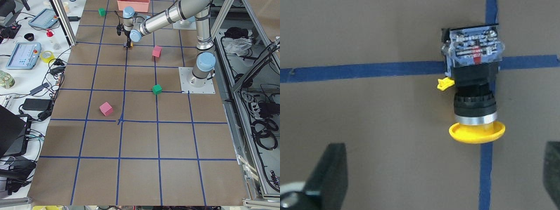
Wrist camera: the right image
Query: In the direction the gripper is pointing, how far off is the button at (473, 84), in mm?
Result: 60 millimeters ahead.
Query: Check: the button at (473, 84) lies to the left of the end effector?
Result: No
